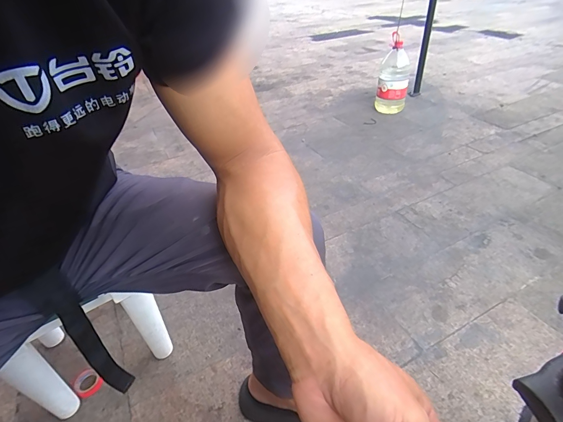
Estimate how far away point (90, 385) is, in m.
0.674
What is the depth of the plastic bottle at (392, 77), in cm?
168.9
